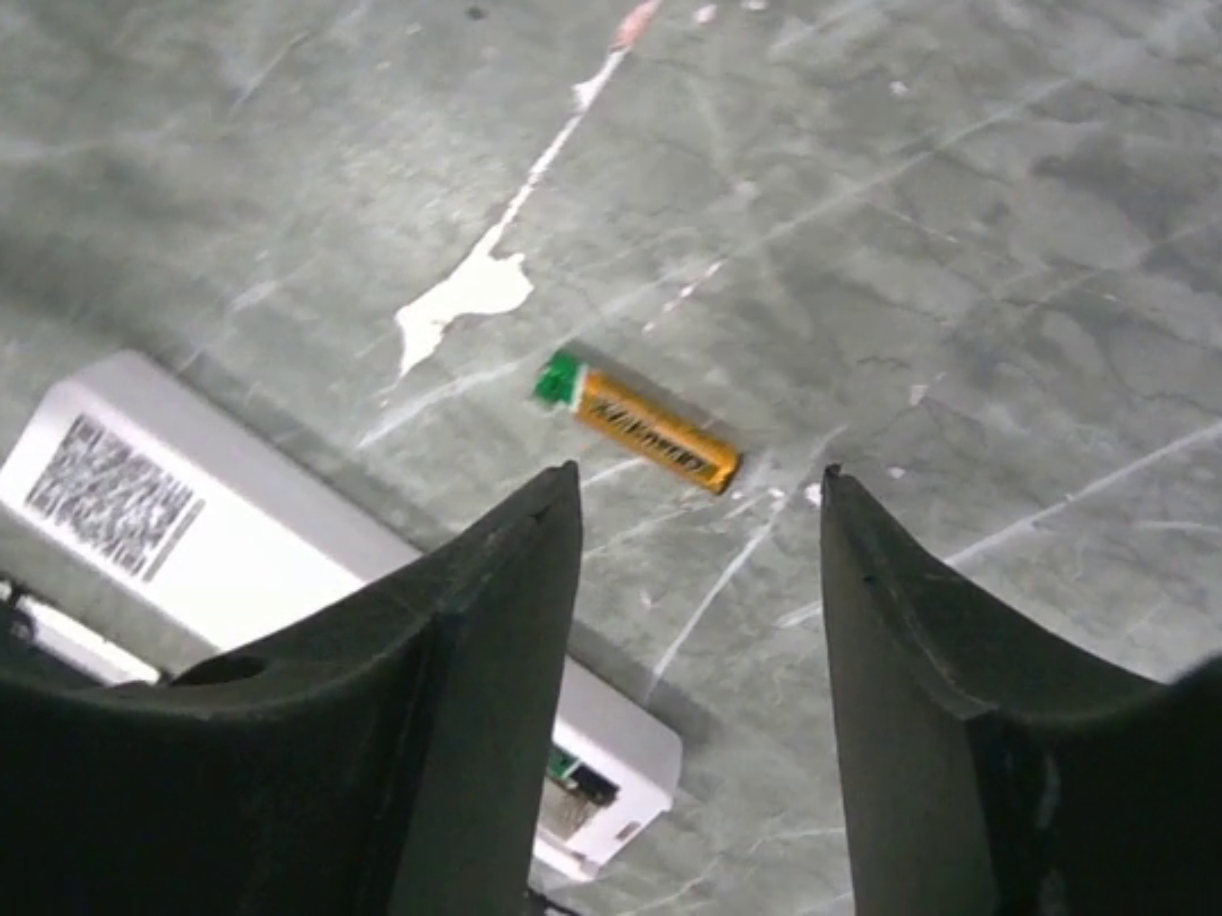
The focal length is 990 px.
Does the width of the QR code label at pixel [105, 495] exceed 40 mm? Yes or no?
no

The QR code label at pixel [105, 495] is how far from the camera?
I'd say 7.4 in.

